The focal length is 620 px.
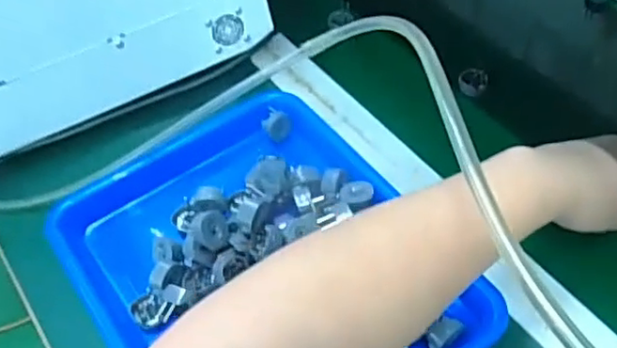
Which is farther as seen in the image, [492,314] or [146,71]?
[146,71]

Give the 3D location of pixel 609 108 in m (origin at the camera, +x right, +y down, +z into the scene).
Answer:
(0.604, -0.131, 1.189)

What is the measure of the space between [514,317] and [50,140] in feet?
1.572

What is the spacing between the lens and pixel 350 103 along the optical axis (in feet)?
2.106

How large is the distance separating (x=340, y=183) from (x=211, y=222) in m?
0.112

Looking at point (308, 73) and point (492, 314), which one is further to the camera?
point (308, 73)

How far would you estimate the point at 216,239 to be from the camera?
506 mm

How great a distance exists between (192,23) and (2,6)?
6.21 inches

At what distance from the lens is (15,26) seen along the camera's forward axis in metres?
0.590

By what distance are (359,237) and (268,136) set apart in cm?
31.4

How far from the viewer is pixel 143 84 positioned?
674 mm

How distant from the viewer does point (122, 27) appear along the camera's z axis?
0.626 m

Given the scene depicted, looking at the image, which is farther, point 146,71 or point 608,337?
point 146,71

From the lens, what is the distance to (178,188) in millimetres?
616

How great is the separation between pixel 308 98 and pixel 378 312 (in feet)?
1.245

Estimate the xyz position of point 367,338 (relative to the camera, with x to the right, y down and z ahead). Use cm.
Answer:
(3.0, 8.2, 30.0)

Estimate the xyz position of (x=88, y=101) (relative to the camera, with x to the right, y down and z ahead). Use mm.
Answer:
(-208, -66, 663)

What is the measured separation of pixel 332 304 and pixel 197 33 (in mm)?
439

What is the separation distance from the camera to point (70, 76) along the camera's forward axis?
2.094 ft

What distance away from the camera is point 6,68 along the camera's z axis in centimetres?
60.4

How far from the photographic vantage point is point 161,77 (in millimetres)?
676
